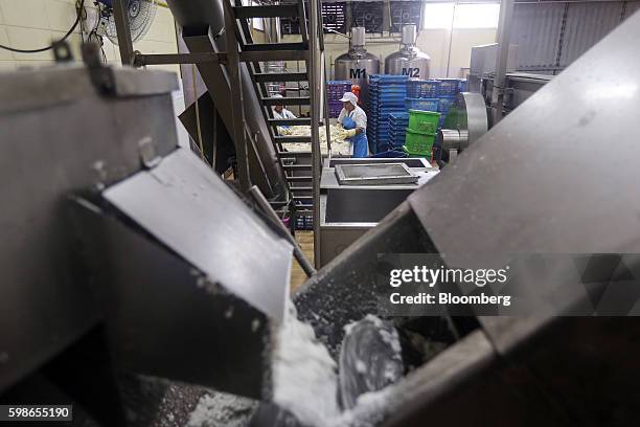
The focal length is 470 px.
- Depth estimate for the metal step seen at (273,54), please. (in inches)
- 191.9 inches
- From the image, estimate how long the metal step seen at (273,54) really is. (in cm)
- 70.2 centimetres
